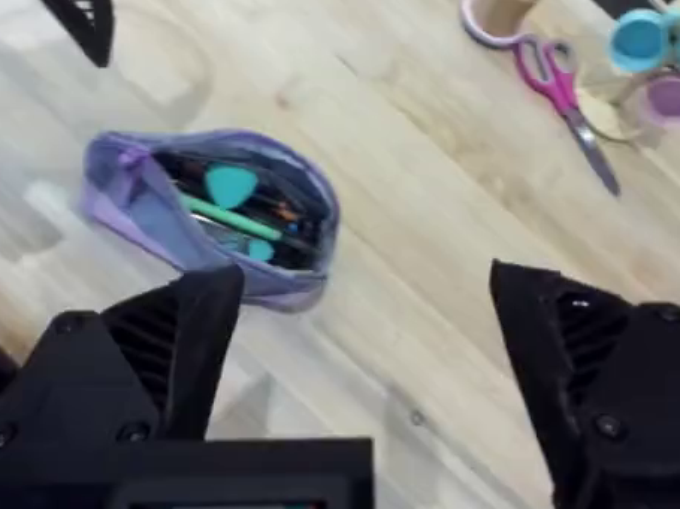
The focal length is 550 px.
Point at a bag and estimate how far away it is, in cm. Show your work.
Location: (133, 196)
Endpoints: (96, 139), (331, 256)
Span in pixels = sqrt((331 - 96)**2 + (256 - 139)**2) = 263 px
Actual span ~ 20.5 cm
Distance from the camera = focal length * actual span / span in pixels = 550 * 20.5 / 263 = 42.9 cm
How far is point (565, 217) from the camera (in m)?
0.584
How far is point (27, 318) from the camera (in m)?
0.437
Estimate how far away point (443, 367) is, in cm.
50.6
